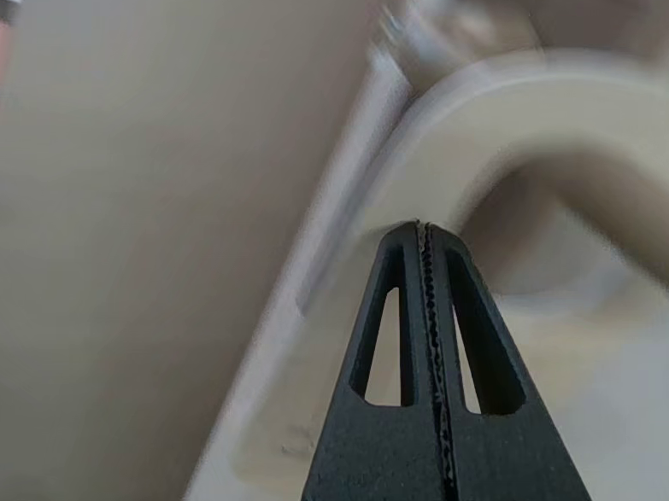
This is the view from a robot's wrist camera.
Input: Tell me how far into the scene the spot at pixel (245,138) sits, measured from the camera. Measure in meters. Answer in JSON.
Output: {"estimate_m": 0.661}
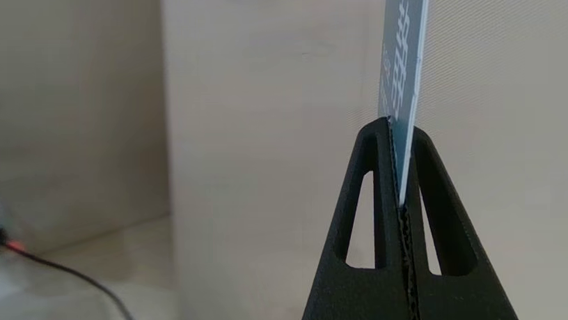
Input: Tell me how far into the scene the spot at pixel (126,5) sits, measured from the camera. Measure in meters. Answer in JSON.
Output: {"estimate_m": 0.780}
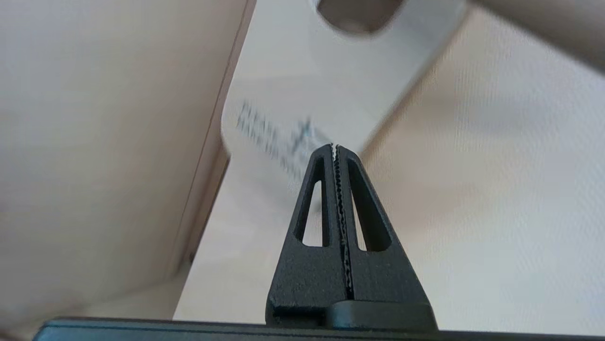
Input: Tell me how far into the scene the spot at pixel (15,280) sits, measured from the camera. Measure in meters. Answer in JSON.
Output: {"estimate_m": 0.642}
